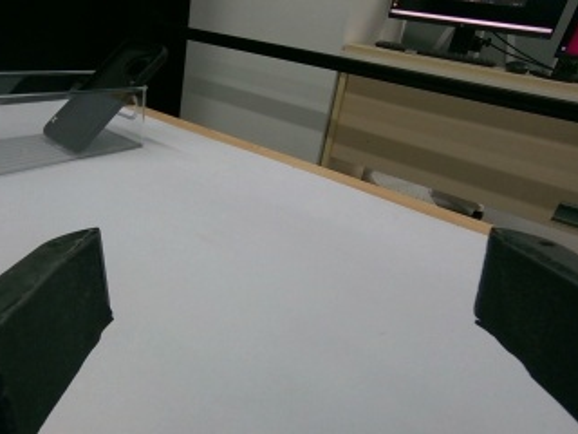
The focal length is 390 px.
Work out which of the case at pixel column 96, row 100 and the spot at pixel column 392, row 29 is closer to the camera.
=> The case at pixel column 96, row 100 sits closer.
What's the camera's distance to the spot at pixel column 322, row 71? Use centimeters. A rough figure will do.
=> It's roughly 149cm from the lens.
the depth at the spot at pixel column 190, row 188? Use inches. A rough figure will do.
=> Roughly 16in.
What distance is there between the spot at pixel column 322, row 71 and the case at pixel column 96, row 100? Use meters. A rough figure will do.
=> Estimated: 1.22m.
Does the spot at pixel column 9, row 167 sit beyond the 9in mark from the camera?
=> Yes
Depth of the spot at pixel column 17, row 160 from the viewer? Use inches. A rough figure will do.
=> It's 14in away.
